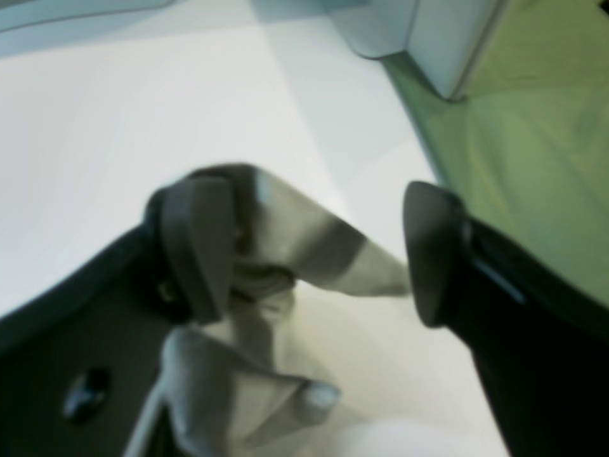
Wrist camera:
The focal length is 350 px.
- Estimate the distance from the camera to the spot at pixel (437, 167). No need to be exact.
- around 356 mm
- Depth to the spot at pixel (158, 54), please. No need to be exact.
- around 432 mm
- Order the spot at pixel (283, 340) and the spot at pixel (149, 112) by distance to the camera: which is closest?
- the spot at pixel (283, 340)
